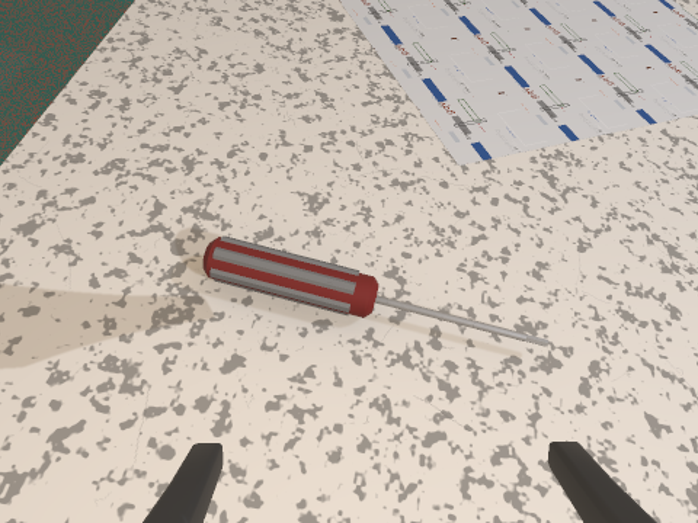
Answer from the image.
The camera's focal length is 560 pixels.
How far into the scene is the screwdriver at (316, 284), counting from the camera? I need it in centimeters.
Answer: 24.3
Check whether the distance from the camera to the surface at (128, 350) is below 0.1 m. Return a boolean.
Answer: False
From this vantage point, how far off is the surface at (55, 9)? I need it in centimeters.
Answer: 160.0
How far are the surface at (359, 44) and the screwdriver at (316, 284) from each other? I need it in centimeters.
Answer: 22.2
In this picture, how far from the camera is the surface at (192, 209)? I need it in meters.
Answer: 0.283
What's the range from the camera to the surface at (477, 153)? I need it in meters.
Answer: 0.337
